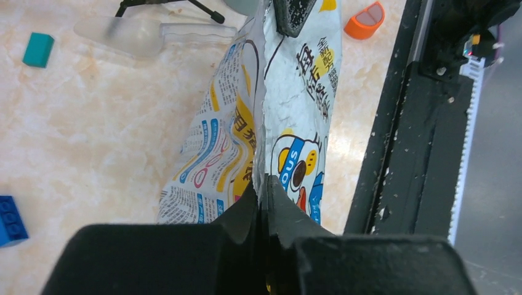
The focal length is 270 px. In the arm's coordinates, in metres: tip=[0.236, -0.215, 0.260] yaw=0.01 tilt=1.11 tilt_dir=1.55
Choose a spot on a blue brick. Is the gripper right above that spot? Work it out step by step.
Blue brick: at (13, 233)
Where the gripper would land: (254, 201)
Error right in the picture ≈ -0.301 m
Error up in the picture ≈ -0.044 m
Picture right, in the arm's axes = (cos(yaw), sin(yaw)) = (cos(0.01), sin(0.01)) = (1.000, 0.010)
Picture up, in the arm's axes = (-sin(yaw), cos(yaw)) = (-0.010, 1.000)
Move = error right · picture right + error up · picture up = -0.301 · (1.000, 0.010) + (-0.044) · (-0.010, 1.000) = (-0.301, -0.047) m
Goal = tip + move = (0.236, -0.215) + (-0.301, -0.047) = (-0.065, -0.262) m
Distance to move = √((-0.301)² + (-0.047)²) = 0.305 m
Lined up (within 0.02 m)? 0.305 ≥ 0.02, so no
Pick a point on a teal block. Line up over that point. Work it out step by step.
Teal block: at (37, 55)
Where the gripper would land: (254, 201)
Error right in the picture ≈ -0.325 m
Error up in the picture ≈ 0.206 m
Picture right, in the arm's axes = (cos(yaw), sin(yaw)) = (cos(0.01), sin(0.01)) = (1.000, 0.010)
Picture up, in the arm's axes = (-sin(yaw), cos(yaw)) = (-0.010, 1.000)
Move = error right · picture right + error up · picture up = -0.325 · (1.000, 0.010) + 0.206 · (-0.010, 1.000) = (-0.327, 0.203) m
Goal = tip + move = (0.236, -0.215) + (-0.327, 0.203) = (-0.091, -0.012) m
Distance to move = √((-0.327)² + 0.203²) = 0.385 m
Lined up before the move (within 0.02 m)? 0.385 ≥ 0.02, so no
